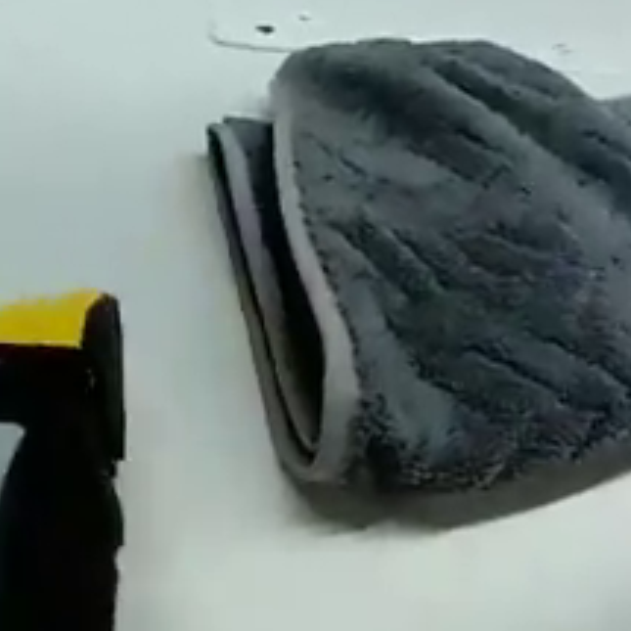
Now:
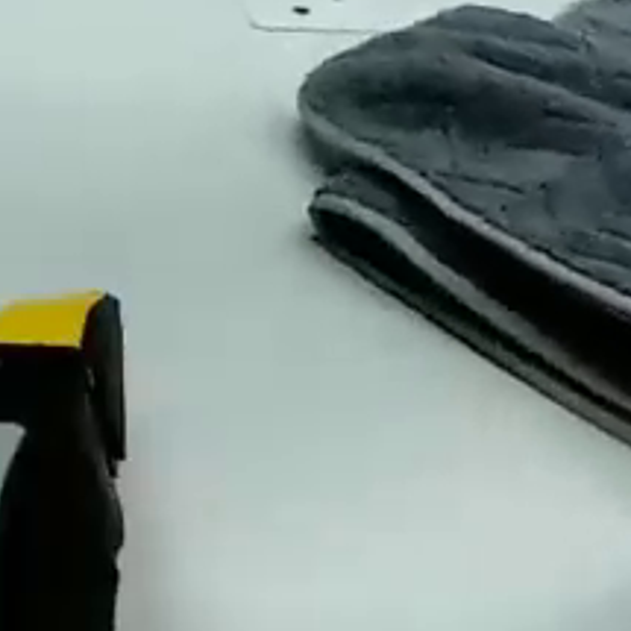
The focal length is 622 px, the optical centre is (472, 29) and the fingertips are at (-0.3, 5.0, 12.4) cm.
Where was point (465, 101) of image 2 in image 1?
[424, 119]
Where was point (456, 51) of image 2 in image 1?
[418, 67]
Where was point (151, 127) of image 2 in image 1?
[106, 132]
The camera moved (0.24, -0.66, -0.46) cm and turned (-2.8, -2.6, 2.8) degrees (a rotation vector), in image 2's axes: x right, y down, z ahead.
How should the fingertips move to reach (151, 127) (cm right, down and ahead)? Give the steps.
In image 1: (106, 132)
Lens distortion: too large to triangulate
Depth by eye ≈ 22.1 cm
Right of the camera ≈ -12.7 cm
Down from the camera ≈ 3.9 cm
Offset = (right, down, depth) - fingertips = (-12.7, 3.9, 22.1) - (-0.3, 5.0, 12.4) = (-12.4, -1.1, 9.7) cm
Between the fingers? no
